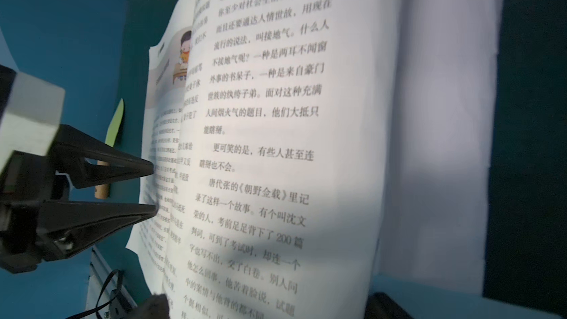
jaw tip to the exposed inner page near (287, 98) distance = 8.7 centimeters.
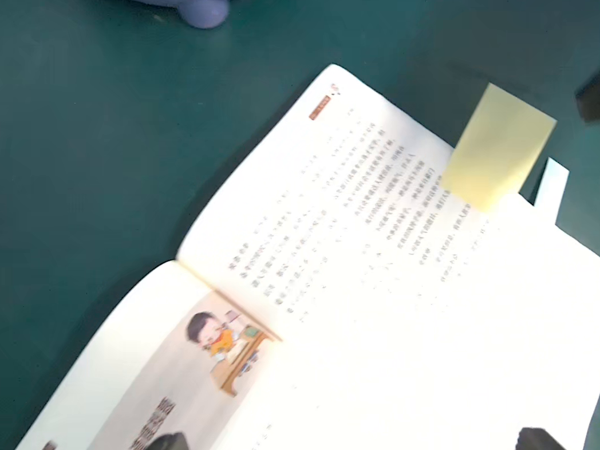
jaw tip to the book distance = 13.6 centimeters.
